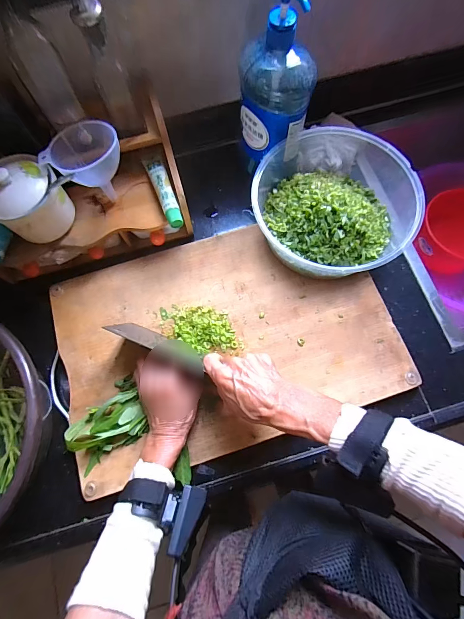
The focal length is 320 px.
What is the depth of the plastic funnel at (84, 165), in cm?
44.7
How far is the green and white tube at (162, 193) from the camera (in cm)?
48.7
